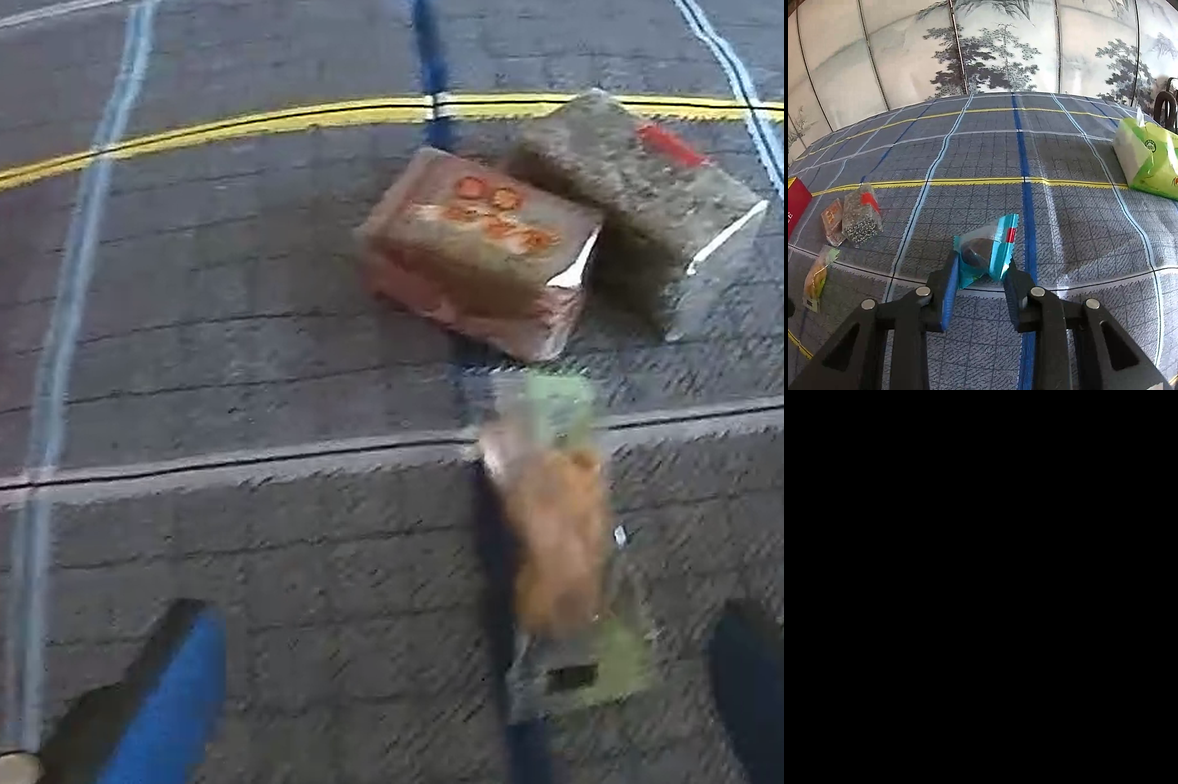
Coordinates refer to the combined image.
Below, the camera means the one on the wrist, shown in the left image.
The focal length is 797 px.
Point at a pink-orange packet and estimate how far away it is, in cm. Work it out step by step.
Location: (474, 246)
Edge pixels: (375, 205), (585, 299)
Span in pixels = sqrt((585 - 375)**2 + (299 - 205)**2) = 230 px
Actual span ~ 5.3 cm
Depth = focal length * actual span / span in pixels = 797 * 5.3 / 230 = 18.4 cm
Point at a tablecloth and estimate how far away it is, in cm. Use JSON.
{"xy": [281, 326], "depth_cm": 18.7}
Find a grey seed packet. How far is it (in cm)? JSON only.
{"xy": [641, 196], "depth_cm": 17.9}
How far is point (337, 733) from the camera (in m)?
0.141
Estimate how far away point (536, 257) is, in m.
0.173
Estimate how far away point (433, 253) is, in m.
0.174
